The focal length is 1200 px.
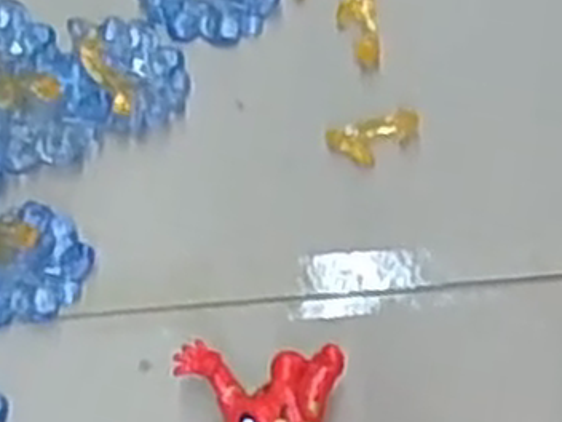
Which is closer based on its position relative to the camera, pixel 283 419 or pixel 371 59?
pixel 283 419

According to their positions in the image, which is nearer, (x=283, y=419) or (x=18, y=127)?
(x=283, y=419)

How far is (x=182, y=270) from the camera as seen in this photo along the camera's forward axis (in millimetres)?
313

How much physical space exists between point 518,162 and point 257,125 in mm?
70

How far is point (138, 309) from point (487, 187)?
0.095m

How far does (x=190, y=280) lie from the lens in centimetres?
31.1

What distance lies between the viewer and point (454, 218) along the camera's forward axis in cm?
30.9

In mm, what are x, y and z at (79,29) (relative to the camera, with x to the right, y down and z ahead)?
(-55, -50, 334)

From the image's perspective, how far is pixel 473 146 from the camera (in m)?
0.316

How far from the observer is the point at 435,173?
1.031 ft

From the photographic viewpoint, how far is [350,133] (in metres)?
0.317

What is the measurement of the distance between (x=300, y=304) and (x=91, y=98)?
3.04 inches

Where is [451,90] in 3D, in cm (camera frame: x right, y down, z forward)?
(4.6, -3.3, 32.2)

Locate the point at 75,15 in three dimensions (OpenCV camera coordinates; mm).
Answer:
(-57, -55, 341)

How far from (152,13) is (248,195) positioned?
0.195 feet

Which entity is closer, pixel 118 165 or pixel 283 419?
pixel 283 419

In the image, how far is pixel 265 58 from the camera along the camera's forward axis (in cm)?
33.2

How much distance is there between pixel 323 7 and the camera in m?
0.334

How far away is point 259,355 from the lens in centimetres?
30.2

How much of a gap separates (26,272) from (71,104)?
45 millimetres

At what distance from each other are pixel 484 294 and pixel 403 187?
0.117 feet
